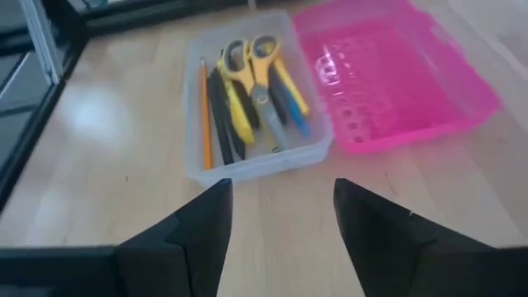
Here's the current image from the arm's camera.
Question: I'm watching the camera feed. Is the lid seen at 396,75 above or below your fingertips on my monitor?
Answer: The lid seen at 396,75 appears above the fingertips in the image.

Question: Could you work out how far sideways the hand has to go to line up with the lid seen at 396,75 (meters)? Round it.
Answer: Probably 0.13 m right.

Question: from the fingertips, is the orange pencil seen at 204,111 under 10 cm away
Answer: Nope

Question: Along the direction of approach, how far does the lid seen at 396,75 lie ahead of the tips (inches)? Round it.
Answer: Approx. 7 in.

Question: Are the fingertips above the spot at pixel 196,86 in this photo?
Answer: Nope.

